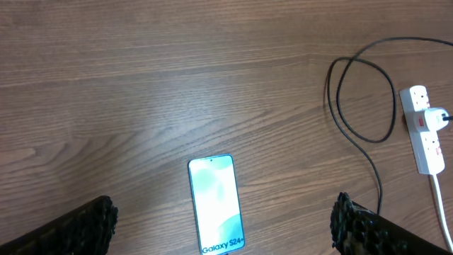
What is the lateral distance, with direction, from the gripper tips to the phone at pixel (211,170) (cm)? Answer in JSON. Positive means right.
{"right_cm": -2.6}
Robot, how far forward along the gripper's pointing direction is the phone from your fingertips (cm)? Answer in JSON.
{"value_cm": 23.9}
